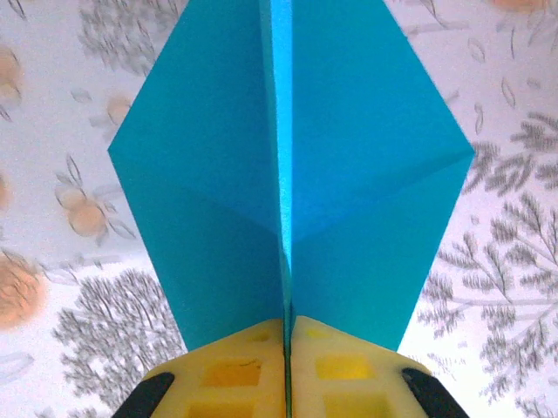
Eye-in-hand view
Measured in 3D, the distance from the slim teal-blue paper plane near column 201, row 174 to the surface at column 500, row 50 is 153 mm.
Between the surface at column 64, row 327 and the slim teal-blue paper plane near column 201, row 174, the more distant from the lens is the surface at column 64, row 327.
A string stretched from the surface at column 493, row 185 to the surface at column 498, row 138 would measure 21 mm.
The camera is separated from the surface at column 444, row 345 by 160 mm.
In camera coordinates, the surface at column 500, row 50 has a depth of 150 mm.
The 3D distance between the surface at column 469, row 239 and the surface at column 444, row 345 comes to 52 mm.
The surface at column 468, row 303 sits 160 mm from the camera.
